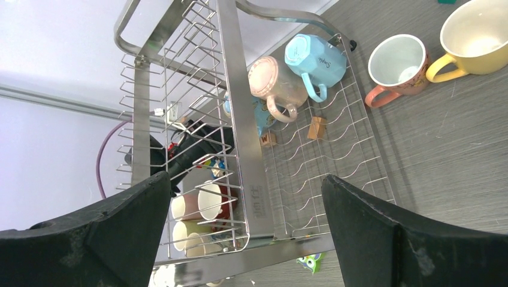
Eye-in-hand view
1. Would pushing the cup to the left, as seen from the camera, move it toward the light blue mug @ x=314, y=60?
yes
2. After the wrist spins the camera half a turn around its viewing axis, where would the cup be relative to the light blue mug: right or left?
left
